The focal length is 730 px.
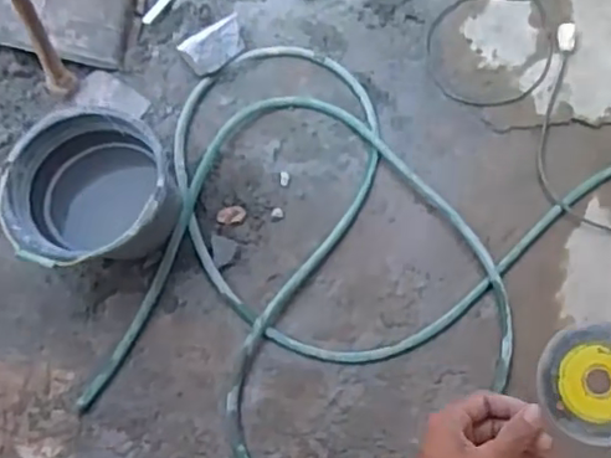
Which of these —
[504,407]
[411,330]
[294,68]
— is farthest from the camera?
[294,68]

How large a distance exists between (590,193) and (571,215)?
0.069m

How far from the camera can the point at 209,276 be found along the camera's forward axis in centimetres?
158.1

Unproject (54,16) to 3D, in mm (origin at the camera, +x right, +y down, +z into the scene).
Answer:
(-509, -446, 1661)

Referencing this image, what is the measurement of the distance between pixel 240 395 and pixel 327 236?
367 millimetres

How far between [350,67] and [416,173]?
0.306m

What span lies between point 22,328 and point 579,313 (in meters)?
1.154

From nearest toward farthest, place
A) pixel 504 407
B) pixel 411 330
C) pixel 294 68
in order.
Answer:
pixel 504 407, pixel 411 330, pixel 294 68

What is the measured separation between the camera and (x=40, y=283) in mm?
1646

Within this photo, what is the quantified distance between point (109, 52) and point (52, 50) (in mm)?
147

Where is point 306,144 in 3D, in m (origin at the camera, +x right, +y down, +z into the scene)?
(0.011, -0.190, 1.663)

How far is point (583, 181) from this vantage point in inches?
59.66

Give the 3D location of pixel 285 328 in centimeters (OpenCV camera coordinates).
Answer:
(-3.2, 20.3, 152.2)

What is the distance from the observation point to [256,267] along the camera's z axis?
1583 mm

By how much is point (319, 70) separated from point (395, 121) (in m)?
0.215

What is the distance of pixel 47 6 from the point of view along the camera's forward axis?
164.6 cm

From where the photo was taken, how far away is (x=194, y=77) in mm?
1749

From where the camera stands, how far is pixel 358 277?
60.79 inches

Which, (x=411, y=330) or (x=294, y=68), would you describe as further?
(x=294, y=68)

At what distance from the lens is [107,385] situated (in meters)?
1.554

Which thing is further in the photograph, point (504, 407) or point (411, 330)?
point (411, 330)

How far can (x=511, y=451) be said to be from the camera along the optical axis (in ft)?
1.706
